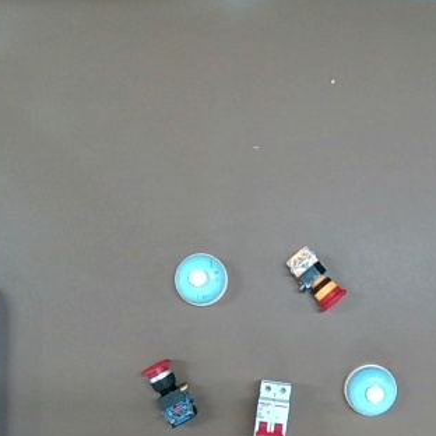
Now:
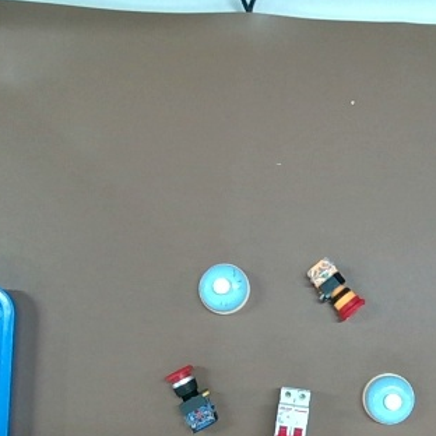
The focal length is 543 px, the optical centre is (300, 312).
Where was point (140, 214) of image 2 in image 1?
[111, 202]
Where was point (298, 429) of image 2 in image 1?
[278, 424]
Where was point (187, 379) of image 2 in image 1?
[165, 373]
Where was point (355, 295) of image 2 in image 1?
[336, 285]
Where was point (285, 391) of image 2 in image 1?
[265, 386]
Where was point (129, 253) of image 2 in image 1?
[101, 243]
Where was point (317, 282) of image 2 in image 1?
[297, 273]
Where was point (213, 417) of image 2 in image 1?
[191, 411]
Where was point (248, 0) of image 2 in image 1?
out of view
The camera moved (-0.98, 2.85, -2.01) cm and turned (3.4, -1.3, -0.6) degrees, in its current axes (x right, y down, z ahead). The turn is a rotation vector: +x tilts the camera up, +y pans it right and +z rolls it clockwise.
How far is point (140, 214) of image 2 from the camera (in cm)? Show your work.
Match in image 1: (111, 202)
Lens distortion: small
Without the rotation = (111, 202) rotated by (-3.4, 1.3, 0.6) degrees = (128, 234)
Parallax in y = 234 - 214 = 20 px
Pixels from centre = 234 - 312 = -78 px
Depth = (focal length * move down - pixels from centre * move ahead) / parallax = (543 * 2.85 - (-78) * (-2.01)) / 20 = (1547.55 - 156.78) / 20 = 1390.77 / 20 = 69.5 cm
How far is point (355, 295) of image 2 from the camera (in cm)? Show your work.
Match in image 1: (336, 285)
Lens distortion: small
Without the rotation = (336, 285) rotated by (-3.4, 1.3, 0.6) degrees = (348, 318)
Parallax in y = 318 - 295 = 23 px
Pixels from centre = 318 - 312 = 6 px
Depth = (focal length * move down - pixels from centre * move ahead) / parallax = (543 * 2.85 - 6 * (-2.01)) / 23 = (1547.55 - (-12.06)) / 23 = 1559.61 / 23 = 67.8 cm
